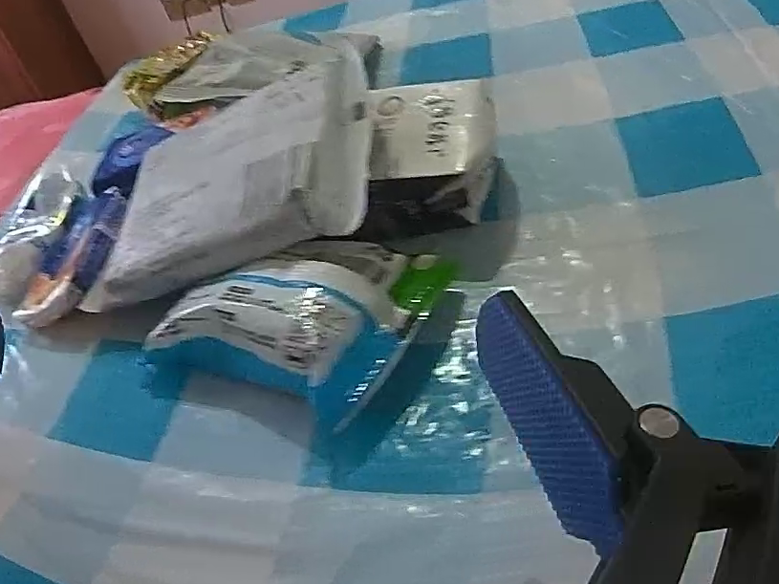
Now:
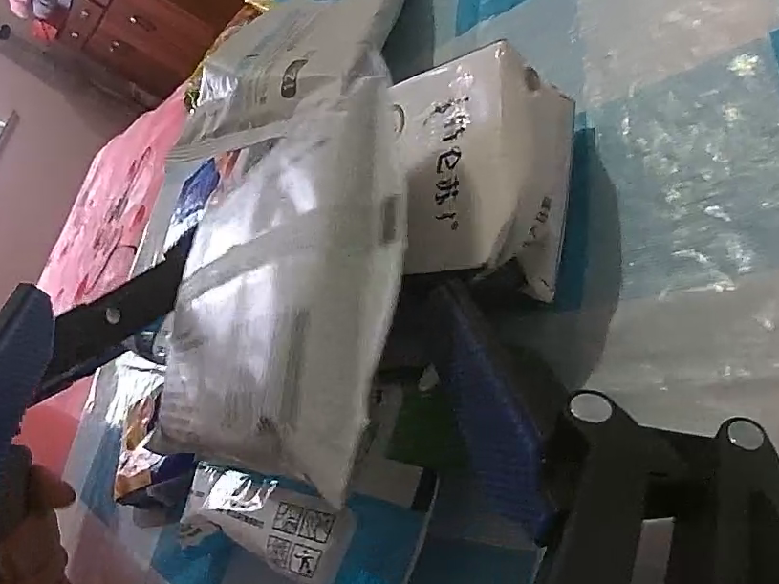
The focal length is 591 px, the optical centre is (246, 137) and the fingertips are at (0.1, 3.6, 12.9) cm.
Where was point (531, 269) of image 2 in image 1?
[473, 194]
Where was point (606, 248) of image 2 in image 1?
[510, 200]
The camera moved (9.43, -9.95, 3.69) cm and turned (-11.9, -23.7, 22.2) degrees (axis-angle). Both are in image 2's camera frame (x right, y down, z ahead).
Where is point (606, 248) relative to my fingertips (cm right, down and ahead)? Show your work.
Same point in image 1: (510, 200)
Lens distortion: too large to triangulate
Depth ~ 11.9 cm
Right of the camera ~ 8.5 cm
Down from the camera ~ 2.6 cm
Offset = (right, down, depth) - fingertips = (8.5, 2.6, 11.9) - (0.1, 3.6, 12.9) = (8.4, -1.0, -1.0) cm
Between the fingers? no
